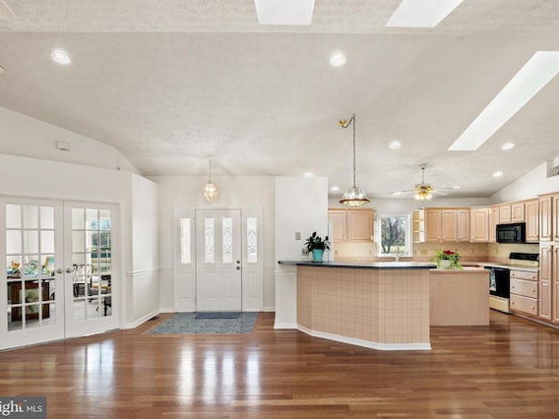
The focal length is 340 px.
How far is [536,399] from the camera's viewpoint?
2.97 meters

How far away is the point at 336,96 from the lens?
433 centimetres

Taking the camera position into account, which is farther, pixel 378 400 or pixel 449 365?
pixel 449 365

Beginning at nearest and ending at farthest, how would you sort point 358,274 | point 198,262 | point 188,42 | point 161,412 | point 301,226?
point 161,412 < point 188,42 < point 358,274 < point 301,226 < point 198,262

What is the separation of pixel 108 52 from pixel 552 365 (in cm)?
599

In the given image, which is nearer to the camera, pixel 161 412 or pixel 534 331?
pixel 161 412

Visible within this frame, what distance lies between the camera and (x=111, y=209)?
18.4 feet

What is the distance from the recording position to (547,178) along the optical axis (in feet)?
19.2

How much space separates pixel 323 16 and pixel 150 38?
1.92 m

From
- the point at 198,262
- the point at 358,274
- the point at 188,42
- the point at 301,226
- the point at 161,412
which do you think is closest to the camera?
the point at 161,412

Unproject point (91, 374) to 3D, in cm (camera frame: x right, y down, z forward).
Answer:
(-203, 178, 375)

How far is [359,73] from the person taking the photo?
3900 mm

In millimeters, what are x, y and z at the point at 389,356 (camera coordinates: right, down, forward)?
(1353, 1809, 4112)

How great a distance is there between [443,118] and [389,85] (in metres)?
1.27

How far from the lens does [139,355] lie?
4291 mm

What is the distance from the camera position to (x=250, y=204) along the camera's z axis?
6.88m

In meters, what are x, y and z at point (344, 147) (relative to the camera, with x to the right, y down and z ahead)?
(1.11, -1.06, 5.68)

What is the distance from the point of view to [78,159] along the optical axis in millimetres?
5368

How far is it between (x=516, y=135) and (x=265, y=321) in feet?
16.9

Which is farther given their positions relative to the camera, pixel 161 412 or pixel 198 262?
pixel 198 262

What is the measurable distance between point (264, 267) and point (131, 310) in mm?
2464

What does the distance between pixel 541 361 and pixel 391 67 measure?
3.87 metres

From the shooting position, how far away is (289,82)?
407 cm
